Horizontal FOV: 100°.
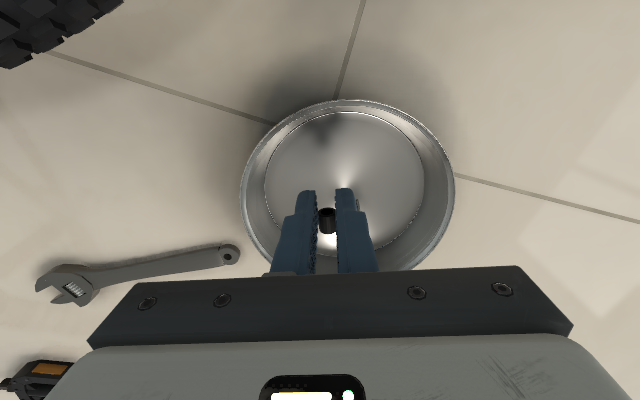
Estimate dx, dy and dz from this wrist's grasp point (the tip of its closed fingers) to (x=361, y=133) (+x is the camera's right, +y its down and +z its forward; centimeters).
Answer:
(2.6, -5.0, 3.0)

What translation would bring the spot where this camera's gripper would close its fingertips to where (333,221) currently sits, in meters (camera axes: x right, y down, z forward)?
(0.004, 0.011, -0.001)

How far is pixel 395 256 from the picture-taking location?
0.738 ft

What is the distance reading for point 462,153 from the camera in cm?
21.1

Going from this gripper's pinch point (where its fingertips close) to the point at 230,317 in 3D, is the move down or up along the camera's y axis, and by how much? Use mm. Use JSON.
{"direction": "down", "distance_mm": 27}

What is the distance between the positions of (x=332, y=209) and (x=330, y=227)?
0.037 ft

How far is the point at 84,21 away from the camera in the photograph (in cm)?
9.0

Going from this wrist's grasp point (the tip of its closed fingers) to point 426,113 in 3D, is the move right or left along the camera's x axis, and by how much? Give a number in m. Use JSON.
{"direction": "right", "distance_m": 0.075}

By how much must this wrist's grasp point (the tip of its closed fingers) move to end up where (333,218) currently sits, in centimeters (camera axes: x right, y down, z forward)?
(0.4, 0.9, -0.2)

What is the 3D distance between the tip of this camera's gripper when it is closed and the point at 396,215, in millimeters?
86

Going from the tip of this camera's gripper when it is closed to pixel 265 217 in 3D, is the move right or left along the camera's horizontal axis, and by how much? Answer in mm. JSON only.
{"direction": "left", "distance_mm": 48}

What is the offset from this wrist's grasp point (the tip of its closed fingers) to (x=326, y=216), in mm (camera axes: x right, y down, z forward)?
(0, 8, -4)

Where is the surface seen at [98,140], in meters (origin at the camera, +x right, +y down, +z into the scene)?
(-0.175, -0.047, 0.212)

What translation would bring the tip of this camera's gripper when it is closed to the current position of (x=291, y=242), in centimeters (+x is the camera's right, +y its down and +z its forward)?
(-1.6, 1.6, -5.1)

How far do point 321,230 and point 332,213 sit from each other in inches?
0.52

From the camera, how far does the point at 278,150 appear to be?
0.20 meters

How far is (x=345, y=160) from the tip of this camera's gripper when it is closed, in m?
0.05

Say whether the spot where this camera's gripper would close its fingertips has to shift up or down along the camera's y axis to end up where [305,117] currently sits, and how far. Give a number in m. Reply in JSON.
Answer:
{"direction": "up", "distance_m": 0.055}

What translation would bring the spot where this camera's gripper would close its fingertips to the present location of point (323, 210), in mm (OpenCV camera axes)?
(-2, 4, 4)
